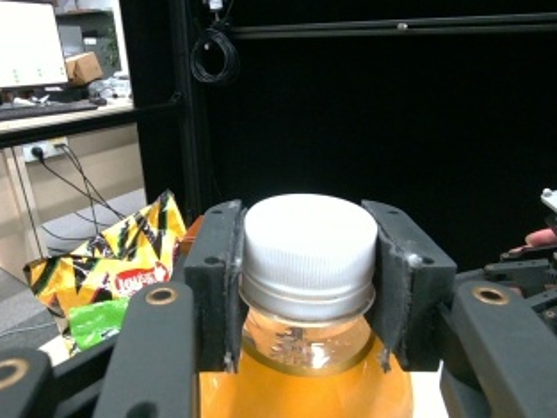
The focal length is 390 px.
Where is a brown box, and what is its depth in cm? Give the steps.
Position in the image: (82, 66)
Edge pixels: (67, 73), (98, 63)
Size in the image = sqrt((98 - 67)^2 + (73 - 63)^2) = 33 px
Actual size ≈ 16.1 cm
Distance = focal length * actual size / size in the image = 390 * 16.1 / 33 = 190.3 cm
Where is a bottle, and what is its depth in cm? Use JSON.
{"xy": [310, 374], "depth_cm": 7.8}
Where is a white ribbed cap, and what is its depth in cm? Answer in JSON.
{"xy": [294, 283], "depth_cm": 7.4}
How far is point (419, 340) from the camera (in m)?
0.073
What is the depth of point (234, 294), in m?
0.075
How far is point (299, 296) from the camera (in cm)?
7.4
